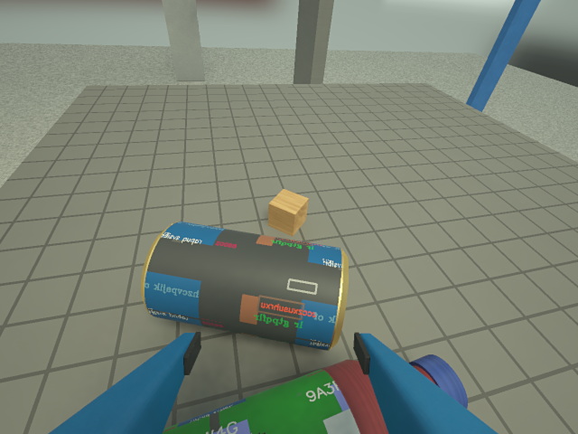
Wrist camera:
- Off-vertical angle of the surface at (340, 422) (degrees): 88 deg
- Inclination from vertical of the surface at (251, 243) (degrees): 79 deg
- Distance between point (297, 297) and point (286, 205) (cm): 12.0 cm
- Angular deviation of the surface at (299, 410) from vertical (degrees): 71 deg
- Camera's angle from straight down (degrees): 49 deg
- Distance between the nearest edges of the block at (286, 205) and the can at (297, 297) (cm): 4.9 cm
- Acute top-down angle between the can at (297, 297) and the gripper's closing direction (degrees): 10 deg
